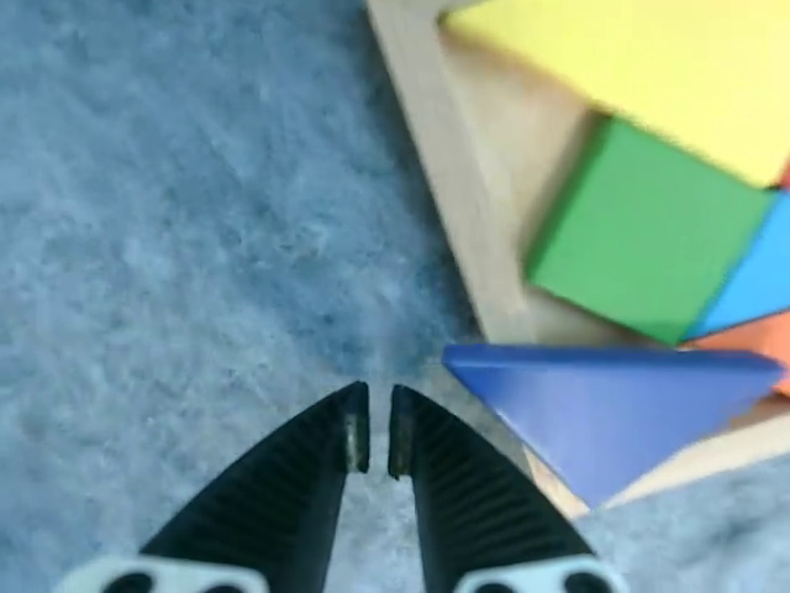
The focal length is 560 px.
What's the green square's width?
1.4 inches
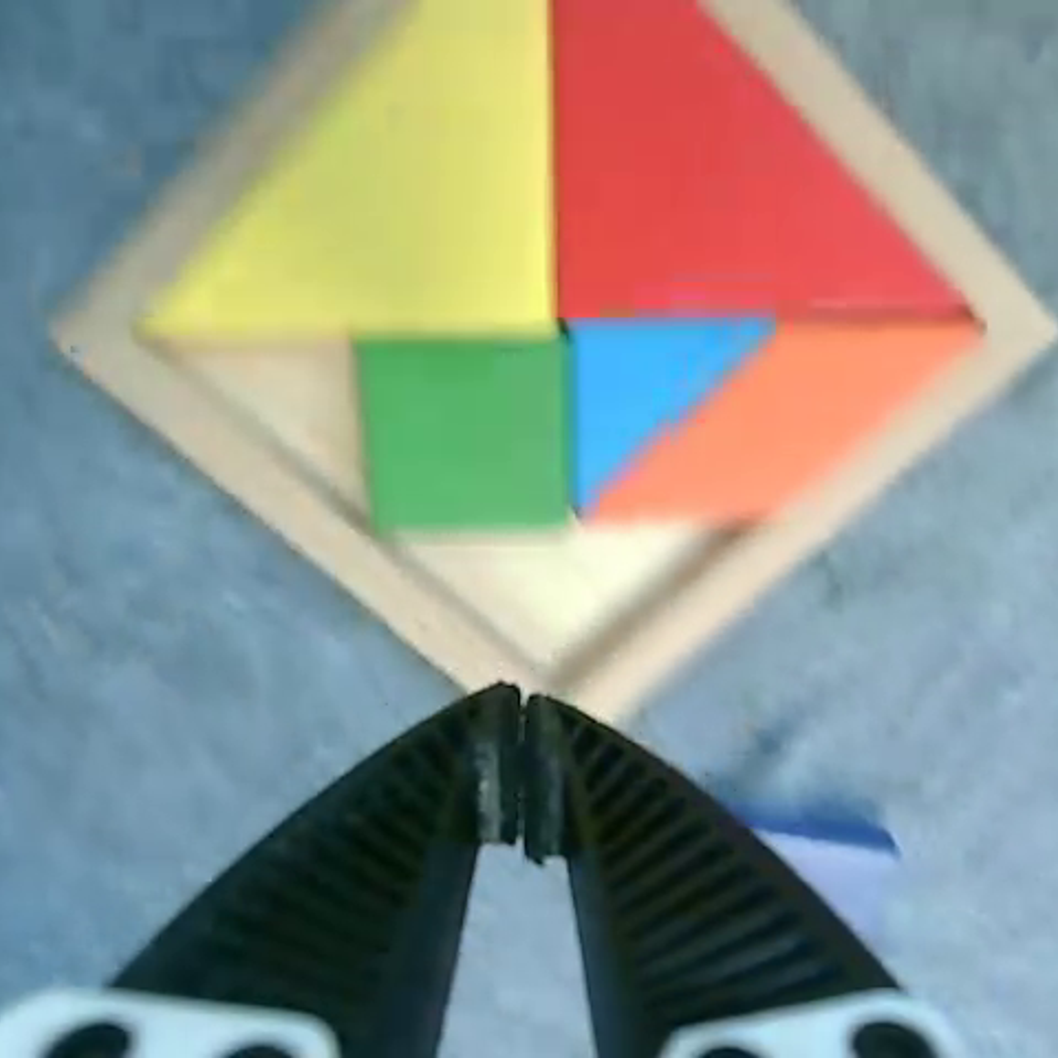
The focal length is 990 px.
What's the green square block's width?
1.4 inches
